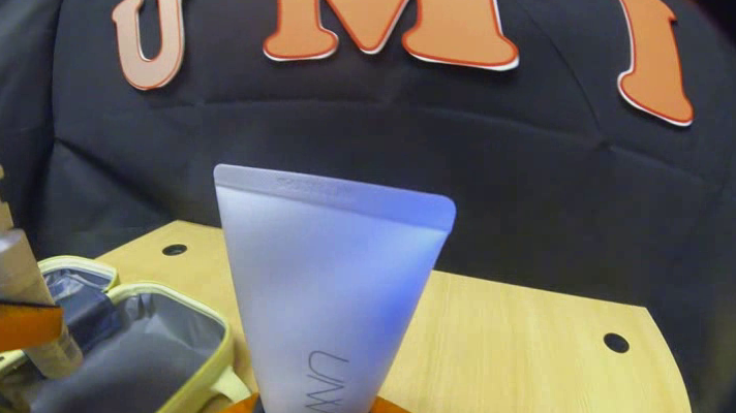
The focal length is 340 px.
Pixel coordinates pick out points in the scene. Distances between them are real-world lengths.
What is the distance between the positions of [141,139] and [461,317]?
0.733 meters

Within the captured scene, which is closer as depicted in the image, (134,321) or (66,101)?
(134,321)

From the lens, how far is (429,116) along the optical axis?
441mm

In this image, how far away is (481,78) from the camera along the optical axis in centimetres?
39.5

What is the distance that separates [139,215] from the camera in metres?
0.688

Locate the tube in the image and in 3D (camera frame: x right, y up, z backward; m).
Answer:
[328, 306], at (-0.008, -0.023, -0.066)

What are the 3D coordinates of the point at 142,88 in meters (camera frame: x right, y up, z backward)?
(-0.442, 0.302, -0.533)

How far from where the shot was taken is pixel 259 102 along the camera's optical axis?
1.637 ft

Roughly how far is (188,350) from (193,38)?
0.578m

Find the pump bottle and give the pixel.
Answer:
[18, 283]

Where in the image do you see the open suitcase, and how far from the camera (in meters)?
[126,376], 0.255 meters

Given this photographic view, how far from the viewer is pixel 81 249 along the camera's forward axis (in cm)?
67.7

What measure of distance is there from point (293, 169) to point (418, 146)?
0.211 metres

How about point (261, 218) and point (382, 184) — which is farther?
point (382, 184)

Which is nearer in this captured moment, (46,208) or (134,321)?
(134,321)

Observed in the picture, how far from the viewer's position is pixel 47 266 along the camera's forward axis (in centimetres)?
35.1

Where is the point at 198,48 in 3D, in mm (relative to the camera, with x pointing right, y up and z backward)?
(-275, 335, -474)

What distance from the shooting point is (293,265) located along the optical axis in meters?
0.063

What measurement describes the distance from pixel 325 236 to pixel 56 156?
3.261 feet

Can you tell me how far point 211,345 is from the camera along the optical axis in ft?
1.021
